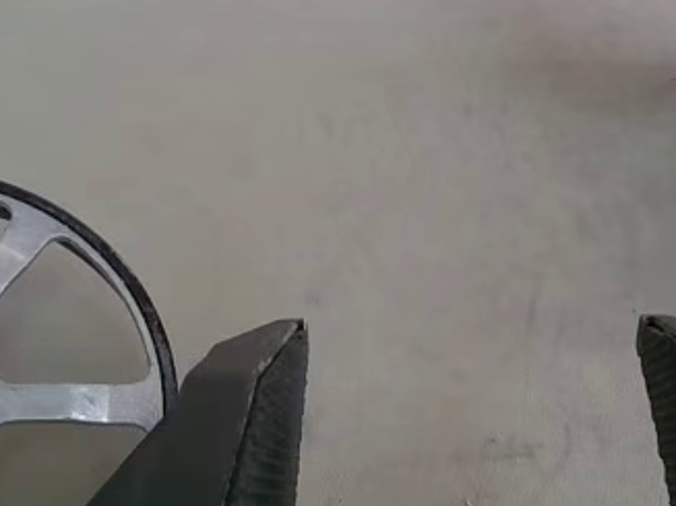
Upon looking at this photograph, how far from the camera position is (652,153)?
8.22 inches

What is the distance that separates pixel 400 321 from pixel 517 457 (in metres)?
0.037

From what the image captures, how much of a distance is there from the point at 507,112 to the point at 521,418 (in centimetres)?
8.8

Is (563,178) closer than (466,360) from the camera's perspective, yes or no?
No

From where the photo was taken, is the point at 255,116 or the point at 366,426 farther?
the point at 255,116

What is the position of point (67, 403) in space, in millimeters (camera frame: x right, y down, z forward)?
(-43, 24, 134)

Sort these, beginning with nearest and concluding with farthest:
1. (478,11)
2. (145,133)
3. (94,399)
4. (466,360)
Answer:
(94,399) < (466,360) < (145,133) < (478,11)

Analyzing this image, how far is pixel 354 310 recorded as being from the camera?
0.172 meters

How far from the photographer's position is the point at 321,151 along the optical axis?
19.9 centimetres

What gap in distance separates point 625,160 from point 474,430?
0.090 meters

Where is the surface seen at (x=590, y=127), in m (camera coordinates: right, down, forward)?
(0.066, -0.033, 0.213)

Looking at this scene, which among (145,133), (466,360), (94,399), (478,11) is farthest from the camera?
(478,11)

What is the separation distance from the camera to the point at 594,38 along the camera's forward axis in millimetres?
235

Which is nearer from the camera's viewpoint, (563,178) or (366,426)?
(366,426)

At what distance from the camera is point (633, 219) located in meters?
0.194

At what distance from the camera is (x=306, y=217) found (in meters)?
0.186

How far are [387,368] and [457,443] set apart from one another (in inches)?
0.81

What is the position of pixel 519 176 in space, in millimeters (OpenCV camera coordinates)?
(45, -19, 200)

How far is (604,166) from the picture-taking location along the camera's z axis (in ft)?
0.671

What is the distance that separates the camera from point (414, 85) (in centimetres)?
21.6

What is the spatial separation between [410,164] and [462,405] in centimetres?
6.5

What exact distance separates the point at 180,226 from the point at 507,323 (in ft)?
0.242

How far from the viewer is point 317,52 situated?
0.220m
